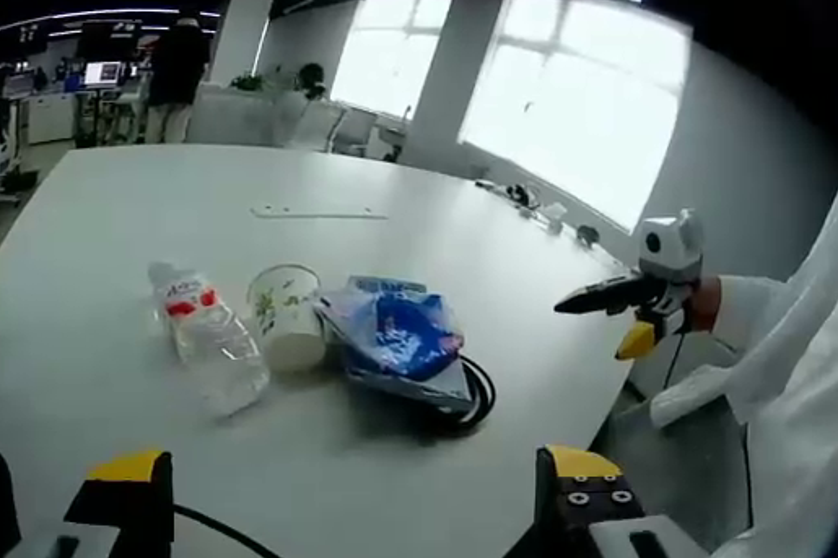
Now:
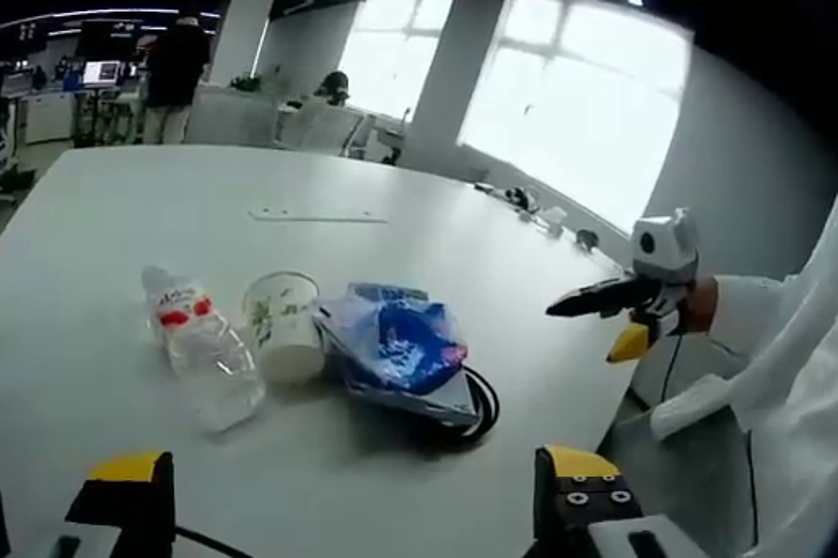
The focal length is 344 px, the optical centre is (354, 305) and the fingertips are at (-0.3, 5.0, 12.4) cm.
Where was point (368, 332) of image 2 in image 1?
[367, 321]
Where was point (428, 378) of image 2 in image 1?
[425, 365]
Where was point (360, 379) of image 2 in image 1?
[359, 366]
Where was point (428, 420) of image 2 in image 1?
[426, 406]
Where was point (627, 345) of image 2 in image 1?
[634, 343]
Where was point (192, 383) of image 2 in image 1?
[200, 371]
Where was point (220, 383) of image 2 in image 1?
[225, 369]
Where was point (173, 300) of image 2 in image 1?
[180, 291]
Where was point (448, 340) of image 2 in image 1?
[445, 330]
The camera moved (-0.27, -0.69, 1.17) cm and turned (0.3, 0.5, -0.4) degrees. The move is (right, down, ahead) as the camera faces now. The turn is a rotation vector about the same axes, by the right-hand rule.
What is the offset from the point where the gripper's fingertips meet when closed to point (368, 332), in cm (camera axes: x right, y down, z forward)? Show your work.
Match in image 1: (367, 321)
Lens distortion: small
With the camera's turn undone = (367, 321) rotated by (-0.3, -0.5, 0.4) degrees = (364, 323)
Parallax in y = 323 - 332 = -9 px, too small to triangulate
Depth ≈ 25.1 cm
Right of the camera = (x - centre x) × depth / focal length = (368 - 354) × 25.1 / 344 = 1.0 cm
Down from the camera = (y - centre y) × depth / focal length = (332 - 305) × 25.1 / 344 = 2.0 cm
From the fingertips = (right, down, depth) - fingertips = (1.0, 2.0, 25.1) - (-0.3, 5.0, 12.4) = (1.3, -3.0, 12.7) cm
Between the fingers? no
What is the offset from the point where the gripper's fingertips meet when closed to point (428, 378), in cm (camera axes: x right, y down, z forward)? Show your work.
Match in image 1: (425, 365)
Lens distortion: small
With the camera's turn undone = (425, 365) rotated by (-0.3, -0.5, 0.4) degrees = (422, 367)
Parallax in y = 367 - 378 = -11 px
Pixels from centre = 367 - 305 = 62 px
Depth = (focal length × move down - pixels from centre × move ahead) / parallax = (344 × (-0.69) - 62 × 1.17) / (-11) = (-237.36 - 72.54) / (-11) = -309.9 / (-11) = 28.2 cm
Right of the camera ≈ 6.3 cm
Down from the camera ≈ 6.2 cm
From the fingertips = (right, down, depth) - fingertips = (6.3, 6.2, 28.2) - (-0.3, 5.0, 12.4) = (6.6, 1.2, 15.8) cm
Between the fingers? no
